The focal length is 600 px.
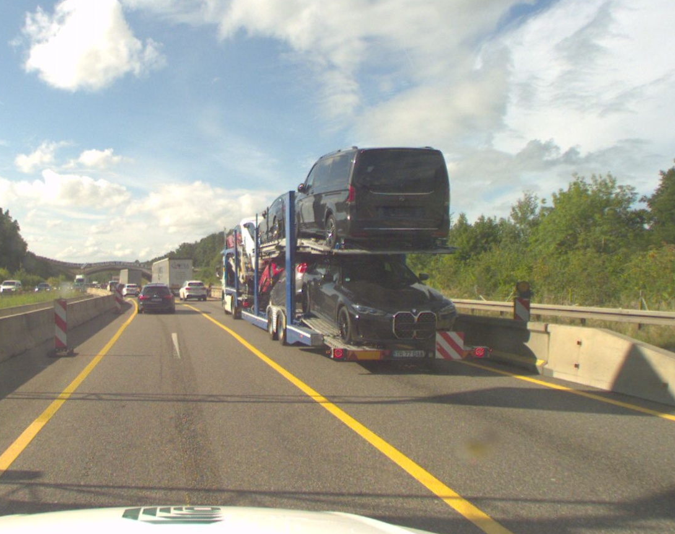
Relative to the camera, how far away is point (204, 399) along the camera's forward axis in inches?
299

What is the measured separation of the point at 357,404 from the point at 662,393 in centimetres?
366

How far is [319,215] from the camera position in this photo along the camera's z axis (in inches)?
537

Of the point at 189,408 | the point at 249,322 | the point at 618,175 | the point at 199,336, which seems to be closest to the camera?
the point at 189,408

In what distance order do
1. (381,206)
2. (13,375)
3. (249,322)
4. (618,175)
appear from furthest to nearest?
(618,175) > (249,322) > (381,206) > (13,375)

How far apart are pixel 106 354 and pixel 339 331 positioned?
15.8 feet

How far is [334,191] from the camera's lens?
11.3 m

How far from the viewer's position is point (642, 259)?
4319cm

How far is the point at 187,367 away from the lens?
34.1 ft

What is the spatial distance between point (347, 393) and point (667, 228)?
8783 centimetres

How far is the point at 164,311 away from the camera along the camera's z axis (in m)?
29.4

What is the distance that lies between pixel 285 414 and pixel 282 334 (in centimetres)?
772

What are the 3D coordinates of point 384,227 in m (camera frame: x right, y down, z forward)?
(0.63, -0.65, 10.66)

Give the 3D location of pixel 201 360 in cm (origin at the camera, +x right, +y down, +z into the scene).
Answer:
(-264, 179, 1131)

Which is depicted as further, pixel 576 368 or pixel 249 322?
pixel 249 322

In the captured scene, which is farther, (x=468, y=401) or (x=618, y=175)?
(x=618, y=175)

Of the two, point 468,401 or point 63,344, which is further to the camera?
point 63,344

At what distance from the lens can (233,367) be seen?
10497 millimetres

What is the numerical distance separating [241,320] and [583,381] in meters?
15.0

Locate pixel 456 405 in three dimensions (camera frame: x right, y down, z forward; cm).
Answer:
(130, 165, 791)

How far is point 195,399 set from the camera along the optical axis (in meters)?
7.55

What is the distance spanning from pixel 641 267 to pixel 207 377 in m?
31.4

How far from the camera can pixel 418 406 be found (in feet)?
25.5
